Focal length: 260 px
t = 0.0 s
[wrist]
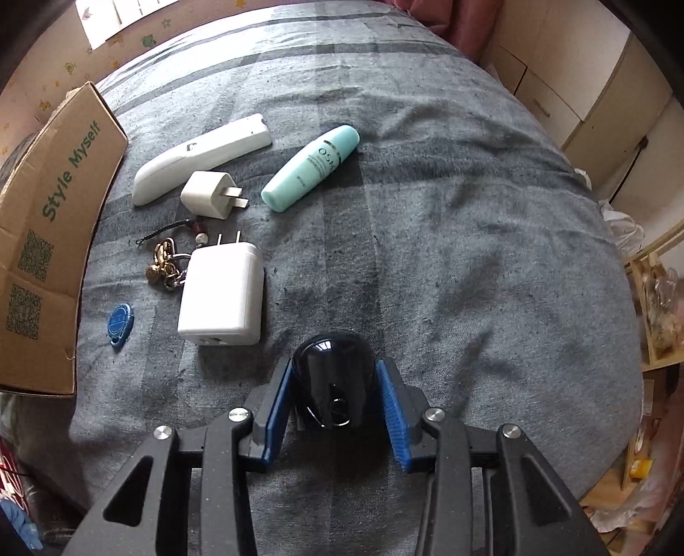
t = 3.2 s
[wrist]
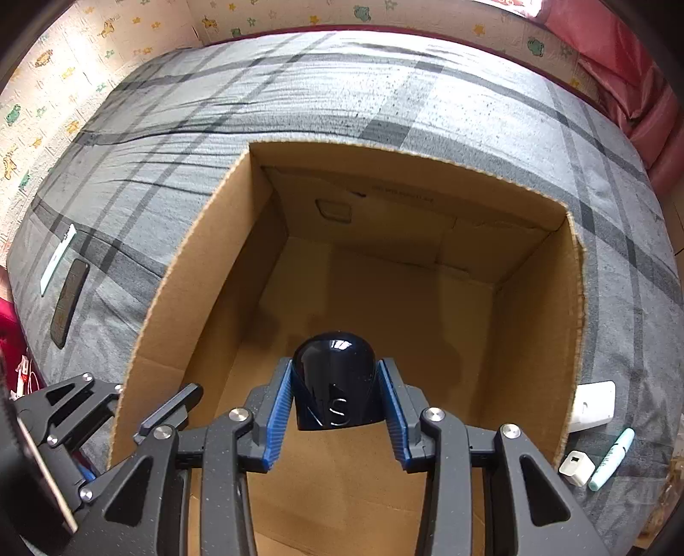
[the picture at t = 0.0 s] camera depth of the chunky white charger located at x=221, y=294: 12.0 cm
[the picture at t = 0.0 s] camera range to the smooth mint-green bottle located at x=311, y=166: 15.2 cm
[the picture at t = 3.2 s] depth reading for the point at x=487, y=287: 20.5 cm
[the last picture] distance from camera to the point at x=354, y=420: 9.5 cm
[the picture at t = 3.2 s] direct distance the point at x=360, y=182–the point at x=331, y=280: 9.4 cm
